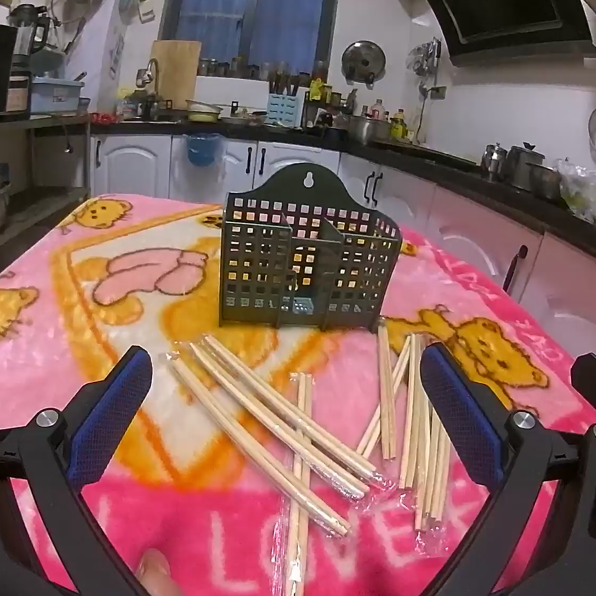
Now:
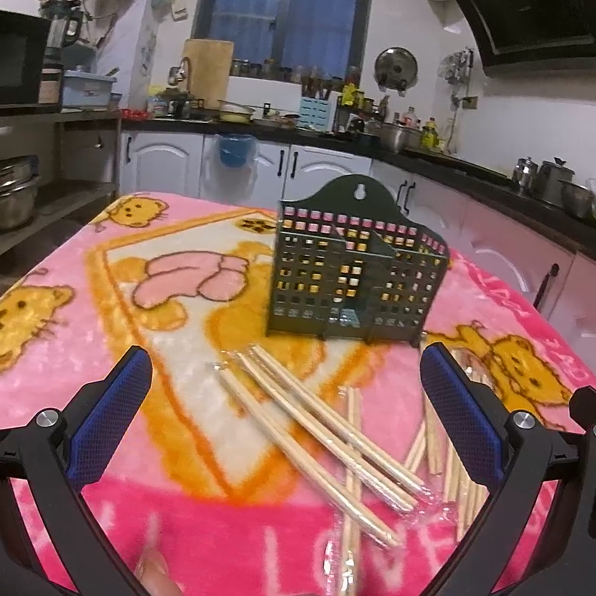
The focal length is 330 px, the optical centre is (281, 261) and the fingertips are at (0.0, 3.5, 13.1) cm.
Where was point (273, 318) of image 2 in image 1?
[225, 308]
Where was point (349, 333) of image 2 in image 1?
[303, 321]
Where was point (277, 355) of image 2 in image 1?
[229, 344]
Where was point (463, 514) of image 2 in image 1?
[421, 501]
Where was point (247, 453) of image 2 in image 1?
[195, 439]
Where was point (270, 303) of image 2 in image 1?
[221, 294]
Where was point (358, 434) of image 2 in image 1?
[307, 420]
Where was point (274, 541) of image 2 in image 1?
[220, 526]
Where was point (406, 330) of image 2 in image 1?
[363, 315]
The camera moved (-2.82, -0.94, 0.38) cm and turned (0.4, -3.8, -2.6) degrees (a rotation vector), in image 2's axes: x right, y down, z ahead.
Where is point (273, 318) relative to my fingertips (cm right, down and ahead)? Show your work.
Same point in image 1: (225, 308)
Lens distortion: small
Corrected for the turn = (225, 308) rotated by (-0.4, 3.8, 2.6) degrees = (245, 308)
Parallax in x = 245 - 273 = -28 px
Pixels from centre = 245 - 281 = -36 px
Depth = (focal length * move right - pixels from centre * move ahead) / parallax = (330 * (-2.82) - (-36) * 0.38) / (-28) = (-930.6 - (-13.68)) / (-28) = -916.92 / (-28) = 32.7 cm
Right of the camera = (x - centre x) * depth / focal length = (273 - 281) * 32.7 / 330 = -0.8 cm
Down from the camera = (y - centre y) * depth / focal length = (318 - 261) * 32.7 / 330 = 5.6 cm
Offset = (right, down, depth) - fingertips = (-0.8, 5.6, 32.7) - (0.0, 3.5, 13.1) = (-0.8, 2.1, 19.6) cm
Between the fingers? no
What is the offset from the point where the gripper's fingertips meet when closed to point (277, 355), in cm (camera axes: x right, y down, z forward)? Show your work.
Same point in image 1: (229, 344)
Lens distortion: small
Corrected for the turn = (229, 344) rotated by (-0.4, 3.8, 2.6) degrees = (247, 344)
Parallax in x = 247 - 277 = -30 px
Pixels from centre = 247 - 281 = -34 px
Depth = (focal length * move right - pixels from centre * move ahead) / parallax = (330 * (-2.82) - (-34) * 0.38) / (-30) = (-930.6 - (-12.92)) / (-30) = -917.68 / (-30) = 30.6 cm
Right of the camera ≈ -0.4 cm
Down from the camera ≈ 9.0 cm
Offset = (right, down, depth) - fingertips = (-0.4, 9.0, 30.6) - (0.0, 3.5, 13.1) = (-0.4, 5.5, 17.5) cm
Between the fingers? no
